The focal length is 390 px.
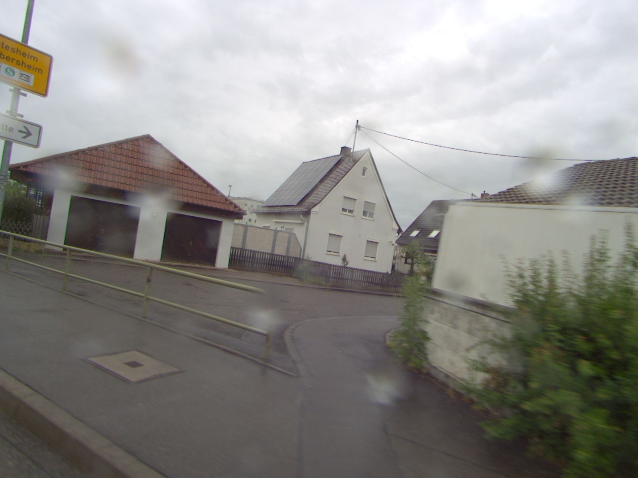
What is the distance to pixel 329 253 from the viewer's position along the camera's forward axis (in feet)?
85.3

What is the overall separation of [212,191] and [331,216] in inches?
365

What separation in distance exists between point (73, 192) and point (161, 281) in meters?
6.91

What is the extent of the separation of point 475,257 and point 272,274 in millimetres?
17611

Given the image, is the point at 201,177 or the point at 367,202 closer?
the point at 201,177

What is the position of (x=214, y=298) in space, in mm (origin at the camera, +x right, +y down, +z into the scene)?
(-2579, 1434, 9843)

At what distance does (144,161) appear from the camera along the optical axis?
57.1 ft

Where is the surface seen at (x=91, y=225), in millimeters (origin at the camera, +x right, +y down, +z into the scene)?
(-9120, -506, 16250)

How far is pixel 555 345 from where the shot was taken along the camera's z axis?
324 centimetres

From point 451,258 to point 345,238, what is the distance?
20.4m

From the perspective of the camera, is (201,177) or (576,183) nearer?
(576,183)

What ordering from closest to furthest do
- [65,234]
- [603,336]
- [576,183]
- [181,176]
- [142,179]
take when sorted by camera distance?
[603,336] < [576,183] < [65,234] < [142,179] < [181,176]

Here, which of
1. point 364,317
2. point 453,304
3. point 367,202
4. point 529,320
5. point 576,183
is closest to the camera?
point 529,320

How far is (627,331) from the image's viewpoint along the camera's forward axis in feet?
9.24

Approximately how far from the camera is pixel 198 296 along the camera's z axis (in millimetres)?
9776

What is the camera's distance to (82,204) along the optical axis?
16088mm

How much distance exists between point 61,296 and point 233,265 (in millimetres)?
15724

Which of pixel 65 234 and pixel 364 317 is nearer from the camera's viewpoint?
pixel 364 317

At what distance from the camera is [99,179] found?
16.1 meters

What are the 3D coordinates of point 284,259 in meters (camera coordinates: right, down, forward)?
(-1.93, 1.15, 22.30)

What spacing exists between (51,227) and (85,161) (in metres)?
2.76

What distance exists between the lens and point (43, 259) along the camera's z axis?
1279 centimetres

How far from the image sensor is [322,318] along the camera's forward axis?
30.1 feet
